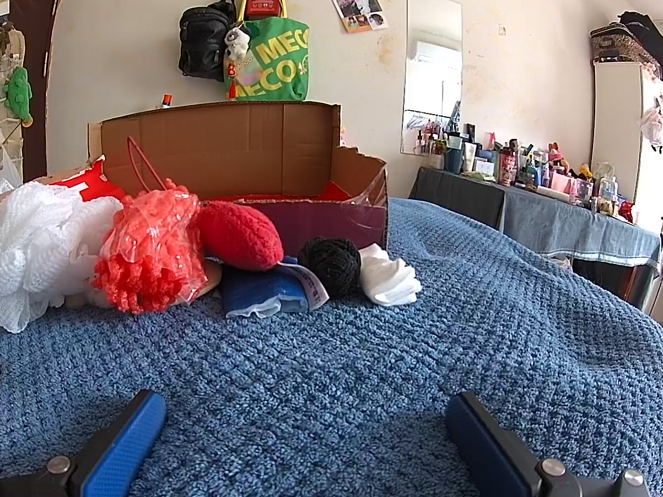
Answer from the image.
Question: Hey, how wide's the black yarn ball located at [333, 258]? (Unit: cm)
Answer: Approx. 2.8 centimeters

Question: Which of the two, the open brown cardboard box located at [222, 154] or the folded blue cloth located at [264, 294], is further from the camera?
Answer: The open brown cardboard box

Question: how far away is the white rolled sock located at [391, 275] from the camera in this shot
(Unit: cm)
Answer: Approx. 17.6 centimeters

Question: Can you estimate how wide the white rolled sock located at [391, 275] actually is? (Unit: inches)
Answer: Approx. 1.5 inches

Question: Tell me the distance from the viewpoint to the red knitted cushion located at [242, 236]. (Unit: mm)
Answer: Approx. 159 millimeters

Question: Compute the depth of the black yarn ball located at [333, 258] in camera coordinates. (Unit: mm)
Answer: Approx. 179 millimeters

